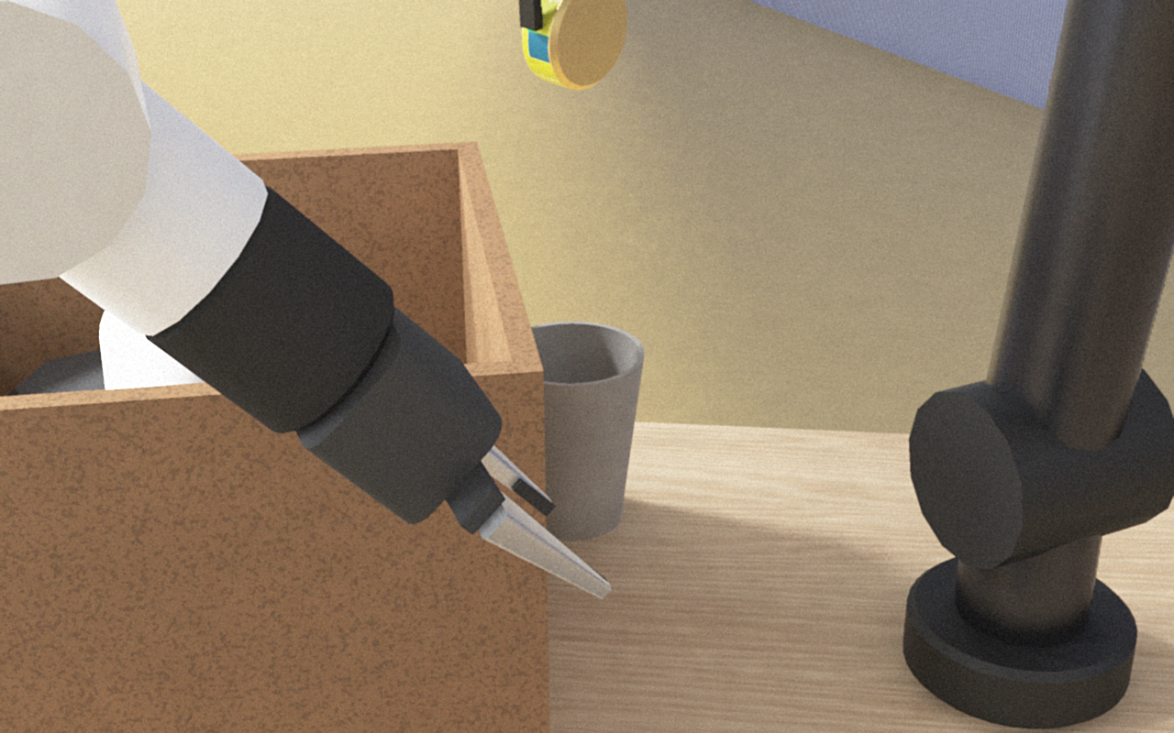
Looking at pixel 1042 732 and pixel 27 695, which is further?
pixel 1042 732

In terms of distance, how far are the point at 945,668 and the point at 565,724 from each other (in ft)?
0.628

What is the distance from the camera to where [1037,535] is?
75.9 centimetres

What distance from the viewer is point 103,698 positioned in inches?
28.05

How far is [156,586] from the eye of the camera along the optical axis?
2.270ft

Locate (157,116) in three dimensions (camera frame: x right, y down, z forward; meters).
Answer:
(-0.118, -0.069, 0.449)

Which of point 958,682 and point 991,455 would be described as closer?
point 991,455

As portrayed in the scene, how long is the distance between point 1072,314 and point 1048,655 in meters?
0.186

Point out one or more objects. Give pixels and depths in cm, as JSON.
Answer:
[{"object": "cup", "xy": [587, 423], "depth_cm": 92.0}]

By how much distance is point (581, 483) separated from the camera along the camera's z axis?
0.942 m

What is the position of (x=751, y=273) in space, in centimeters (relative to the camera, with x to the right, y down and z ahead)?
(30.5, -17.3, 302.6)

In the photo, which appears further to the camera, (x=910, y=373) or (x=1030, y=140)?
(x=1030, y=140)

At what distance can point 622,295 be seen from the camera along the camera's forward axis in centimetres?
293.8

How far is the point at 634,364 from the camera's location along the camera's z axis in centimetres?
95.6

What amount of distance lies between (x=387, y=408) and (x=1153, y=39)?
1.187 ft

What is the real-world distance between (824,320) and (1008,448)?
6.917 ft

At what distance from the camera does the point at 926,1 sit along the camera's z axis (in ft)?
13.756

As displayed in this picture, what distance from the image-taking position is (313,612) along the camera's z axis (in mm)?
709
